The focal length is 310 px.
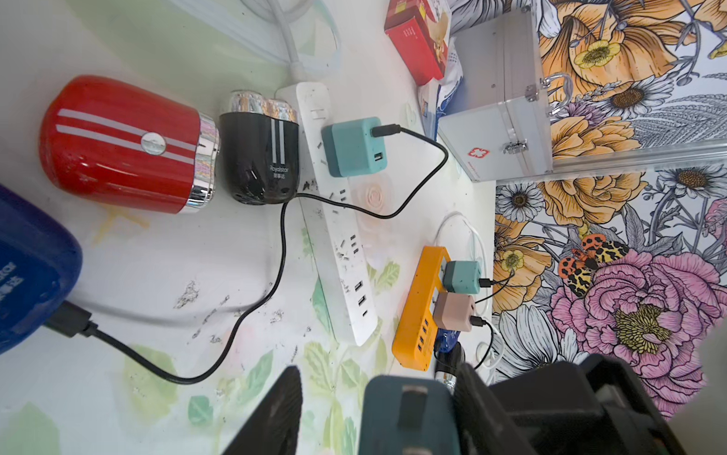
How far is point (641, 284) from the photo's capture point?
2.163 feet

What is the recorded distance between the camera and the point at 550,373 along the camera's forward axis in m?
0.13

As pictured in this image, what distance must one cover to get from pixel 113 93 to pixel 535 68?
0.48 metres

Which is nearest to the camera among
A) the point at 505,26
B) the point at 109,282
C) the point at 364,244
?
the point at 109,282

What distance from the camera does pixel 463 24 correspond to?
1.699 ft

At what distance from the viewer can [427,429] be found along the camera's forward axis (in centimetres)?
8.5

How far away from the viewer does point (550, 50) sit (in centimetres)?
52.5

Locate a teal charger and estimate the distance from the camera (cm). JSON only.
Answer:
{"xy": [351, 147], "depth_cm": 24.1}

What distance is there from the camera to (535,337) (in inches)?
29.54

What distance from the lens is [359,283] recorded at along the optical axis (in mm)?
300

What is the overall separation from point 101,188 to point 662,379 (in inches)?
35.43

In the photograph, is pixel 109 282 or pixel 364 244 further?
pixel 364 244

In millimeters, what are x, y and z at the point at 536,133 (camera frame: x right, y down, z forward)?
(284, -144, 483)

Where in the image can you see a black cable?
(283, 255)

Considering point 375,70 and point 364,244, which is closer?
point 364,244

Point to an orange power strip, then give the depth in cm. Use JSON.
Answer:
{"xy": [415, 309], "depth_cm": 40.8}

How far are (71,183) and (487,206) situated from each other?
0.78m

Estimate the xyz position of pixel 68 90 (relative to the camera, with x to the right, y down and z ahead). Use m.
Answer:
(-0.127, -0.056, 0.139)

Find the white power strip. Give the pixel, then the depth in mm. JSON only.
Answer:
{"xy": [336, 228], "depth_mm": 272}

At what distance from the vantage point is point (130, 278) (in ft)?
0.57

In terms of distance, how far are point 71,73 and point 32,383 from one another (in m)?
0.13
